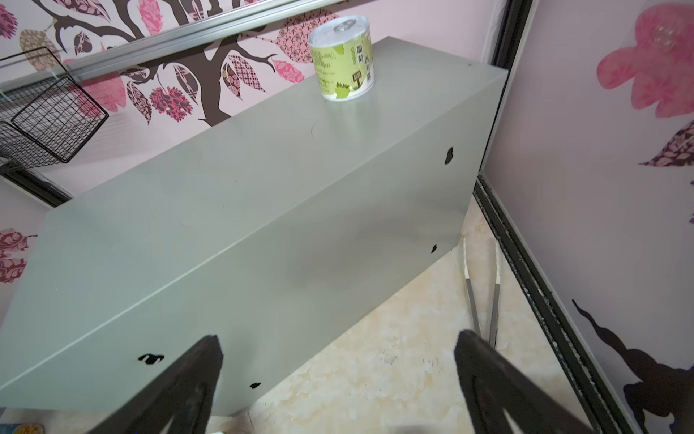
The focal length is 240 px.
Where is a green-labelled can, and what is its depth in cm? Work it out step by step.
Location: (341, 39)
Opposite edges: (314, 65), (371, 52)
Apparent size = √((371 - 314)² + (65 - 52)²) = 58 px
True size ≈ 6.8 cm
Distance = focal length · true size / apparent size = 240 · 6.8 / 58 = 28.1 cm
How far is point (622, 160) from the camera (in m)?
0.314
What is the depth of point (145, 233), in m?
0.238
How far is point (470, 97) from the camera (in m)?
0.256
